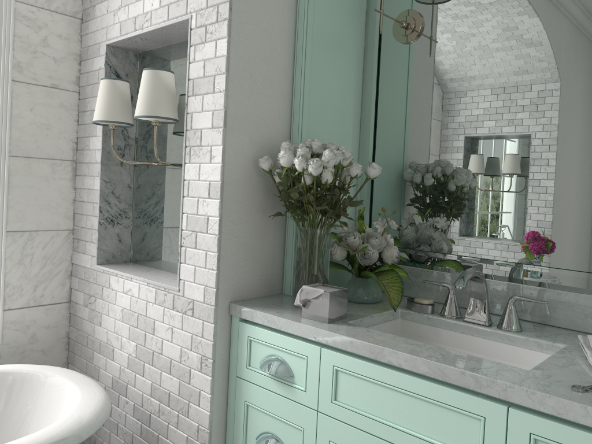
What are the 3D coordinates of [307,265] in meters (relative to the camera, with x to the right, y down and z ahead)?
(0.04, 0.24, 1.91)

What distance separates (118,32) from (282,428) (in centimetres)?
190

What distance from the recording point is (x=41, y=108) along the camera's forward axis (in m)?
2.57

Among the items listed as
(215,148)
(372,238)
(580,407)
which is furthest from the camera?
(372,238)

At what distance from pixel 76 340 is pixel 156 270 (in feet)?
2.15

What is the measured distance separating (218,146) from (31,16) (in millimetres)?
1366

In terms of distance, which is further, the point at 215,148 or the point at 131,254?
the point at 131,254

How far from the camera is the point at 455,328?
1862mm

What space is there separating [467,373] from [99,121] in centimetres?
183

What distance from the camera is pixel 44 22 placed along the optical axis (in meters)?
2.56

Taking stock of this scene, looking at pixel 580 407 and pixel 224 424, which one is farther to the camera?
pixel 224 424

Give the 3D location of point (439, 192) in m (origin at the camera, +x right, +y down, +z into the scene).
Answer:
(0.61, -0.03, 2.17)

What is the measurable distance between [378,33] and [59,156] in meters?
1.72

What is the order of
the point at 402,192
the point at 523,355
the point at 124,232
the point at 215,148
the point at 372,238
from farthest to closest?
1. the point at 124,232
2. the point at 402,192
3. the point at 372,238
4. the point at 215,148
5. the point at 523,355

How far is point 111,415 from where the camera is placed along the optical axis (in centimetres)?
243

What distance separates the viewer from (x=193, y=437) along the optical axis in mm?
1990

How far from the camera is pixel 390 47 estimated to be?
235cm

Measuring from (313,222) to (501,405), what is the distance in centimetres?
89

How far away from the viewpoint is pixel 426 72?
2.22 metres

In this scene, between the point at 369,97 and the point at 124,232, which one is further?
the point at 124,232

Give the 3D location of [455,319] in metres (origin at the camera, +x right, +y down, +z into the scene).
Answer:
(0.59, 0.44, 1.88)

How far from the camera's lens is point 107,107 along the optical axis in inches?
90.8

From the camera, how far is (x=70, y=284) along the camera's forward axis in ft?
8.95
